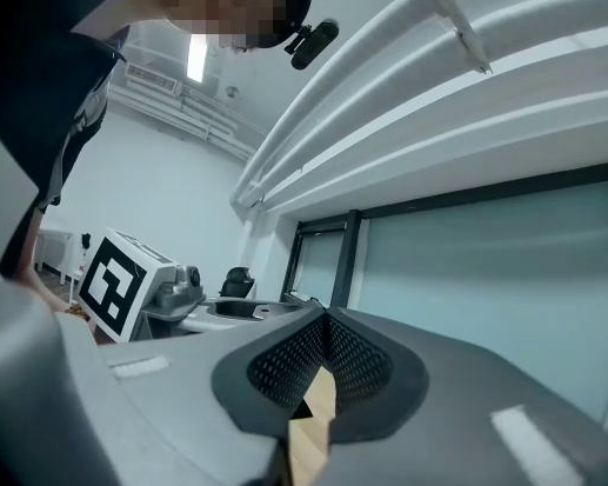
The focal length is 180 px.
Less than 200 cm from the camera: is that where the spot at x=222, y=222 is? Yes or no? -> no
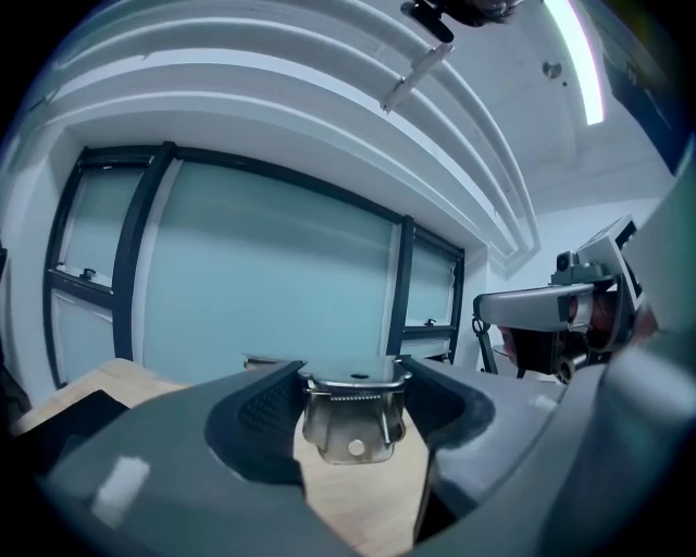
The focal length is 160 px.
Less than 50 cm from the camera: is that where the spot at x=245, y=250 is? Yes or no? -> no
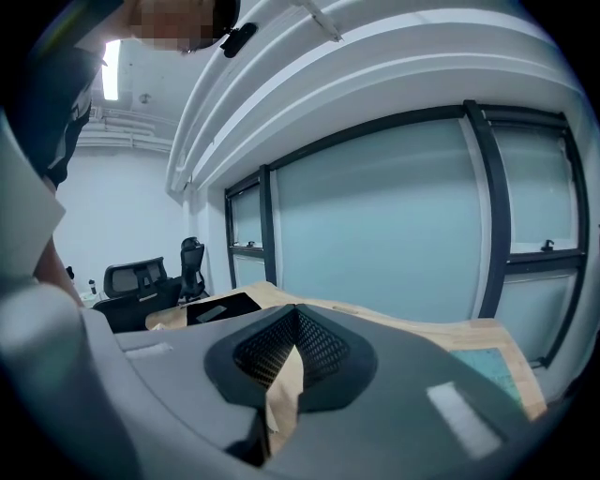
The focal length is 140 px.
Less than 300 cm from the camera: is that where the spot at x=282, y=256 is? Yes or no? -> yes
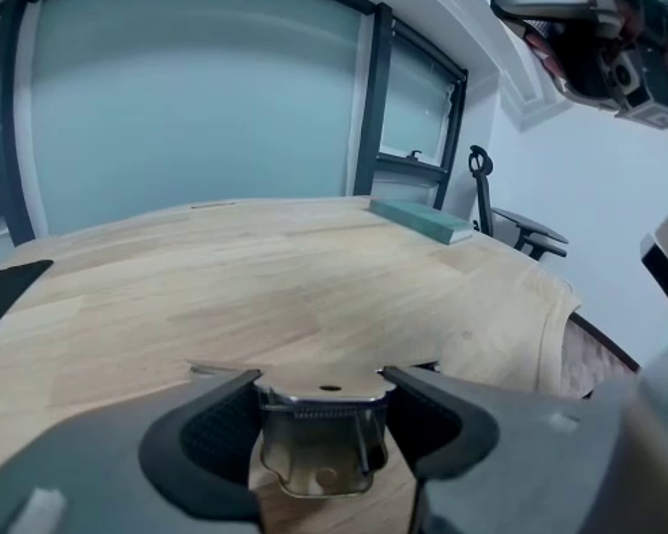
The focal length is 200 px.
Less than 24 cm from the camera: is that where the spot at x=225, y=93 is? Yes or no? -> no
